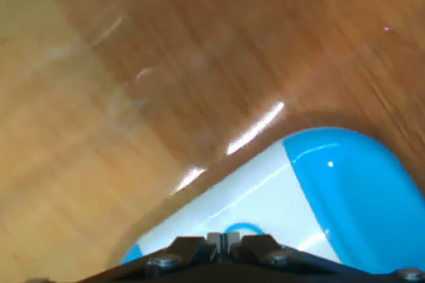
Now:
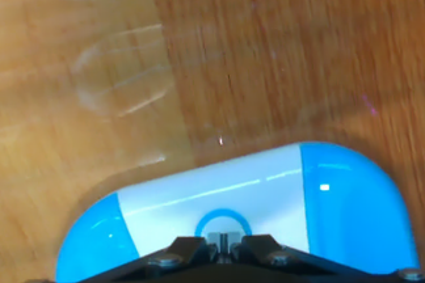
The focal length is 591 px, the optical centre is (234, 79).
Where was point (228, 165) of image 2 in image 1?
[226, 182]
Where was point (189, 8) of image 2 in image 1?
[137, 59]
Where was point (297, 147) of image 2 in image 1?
[280, 144]
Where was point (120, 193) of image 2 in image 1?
[141, 238]
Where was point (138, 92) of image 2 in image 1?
[123, 149]
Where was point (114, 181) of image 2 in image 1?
[135, 229]
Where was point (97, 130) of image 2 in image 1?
[101, 195]
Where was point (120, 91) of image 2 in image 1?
[107, 154]
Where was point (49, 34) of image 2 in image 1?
[26, 130]
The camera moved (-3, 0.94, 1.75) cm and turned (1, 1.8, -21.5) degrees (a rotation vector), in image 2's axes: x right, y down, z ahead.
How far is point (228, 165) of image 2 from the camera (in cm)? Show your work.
Same point in image 1: (226, 182)
Lens distortion: small
Without the rotation = (226, 182) rotated by (-1, -1.8, 21.5) degrees = (168, 179)
Disparity in x = 168 − 228 = -60 px
Pixels from centre = 168 − 234 = -66 px
Depth = (focal length × move right − pixels from centre × move ahead) ÷ disparity = (591 × (-3) − (-66) × 1.75) ÷ (-60) = (-1773 − (-115.5)) ÷ (-60) = -1657.5 ÷ (-60) = 27.6 cm
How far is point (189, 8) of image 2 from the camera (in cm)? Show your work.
Same point in image 1: (137, 59)
Lens distortion: small
Without the rotation = (137, 59) rotated by (-1, -1.8, 21.5) degrees = (131, 31)
Disparity in x = 131 − 189 = -58 px
Pixels from centre = 131 − 234 = -103 px
Depth = (focal length × move right − pixels from centre × move ahead) ÷ disparity = (591 × (-3) − (-103) × 1.75) ÷ (-58) = (-1773 − (-180.25)) ÷ (-58) = -1592.75 ÷ (-58) = 27.5 cm
